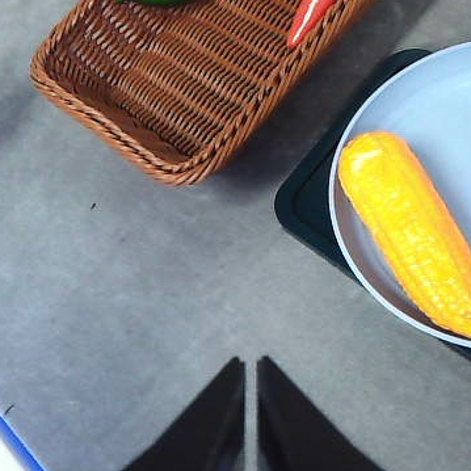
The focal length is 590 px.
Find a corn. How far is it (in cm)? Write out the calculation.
Position in the image: (390, 190)
Endpoints: (386, 256), (451, 217)
Apparent span = sqrt((451 - 386)^2 + (256 - 217)^2) = 76 px
Actual span ≈ 4.1 cm
Depth = focal length * actual span / apparent span = 590 * 4.1 / 76 = 31.8 cm
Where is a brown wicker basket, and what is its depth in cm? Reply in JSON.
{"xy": [175, 83], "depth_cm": 46.7}
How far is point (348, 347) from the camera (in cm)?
36.0
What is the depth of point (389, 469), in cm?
32.8
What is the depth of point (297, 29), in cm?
40.4
